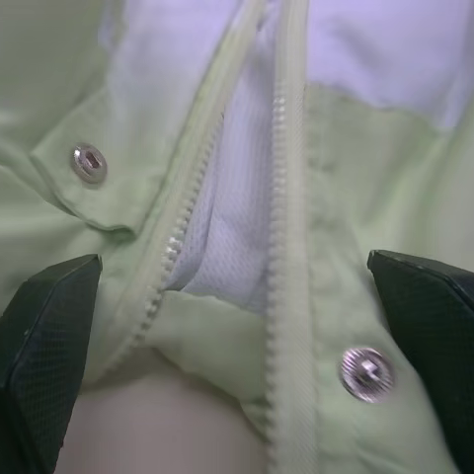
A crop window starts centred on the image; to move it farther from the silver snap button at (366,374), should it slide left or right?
Left
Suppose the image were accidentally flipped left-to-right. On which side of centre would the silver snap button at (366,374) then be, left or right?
Left
